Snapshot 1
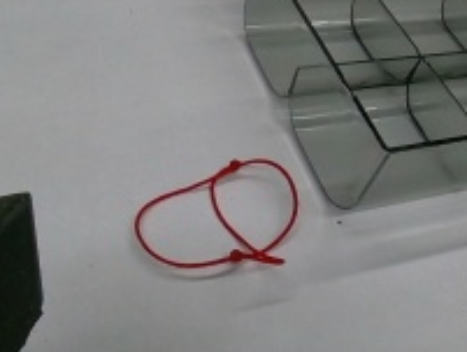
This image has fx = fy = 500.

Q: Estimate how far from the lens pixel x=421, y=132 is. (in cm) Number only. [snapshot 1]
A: 23.2
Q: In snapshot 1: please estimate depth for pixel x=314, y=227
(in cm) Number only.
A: 19.4
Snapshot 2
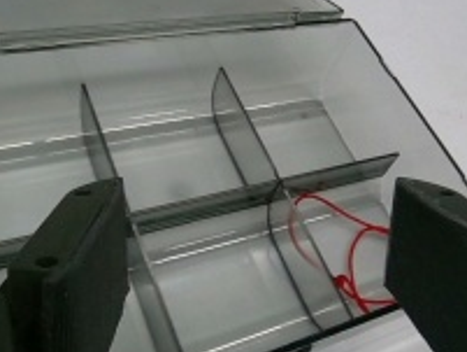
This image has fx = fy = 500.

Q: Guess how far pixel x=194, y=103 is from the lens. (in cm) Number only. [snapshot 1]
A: 22.3
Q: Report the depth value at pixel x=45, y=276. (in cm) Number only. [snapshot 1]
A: 16.5
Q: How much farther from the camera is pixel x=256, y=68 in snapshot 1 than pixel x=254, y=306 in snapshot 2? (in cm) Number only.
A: 6.1
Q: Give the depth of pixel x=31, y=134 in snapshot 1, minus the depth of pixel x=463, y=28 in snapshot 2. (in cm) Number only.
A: -12.8
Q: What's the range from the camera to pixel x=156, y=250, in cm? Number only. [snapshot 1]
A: 17.7
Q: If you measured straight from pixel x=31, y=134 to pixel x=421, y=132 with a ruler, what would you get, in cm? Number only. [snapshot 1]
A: 16.9
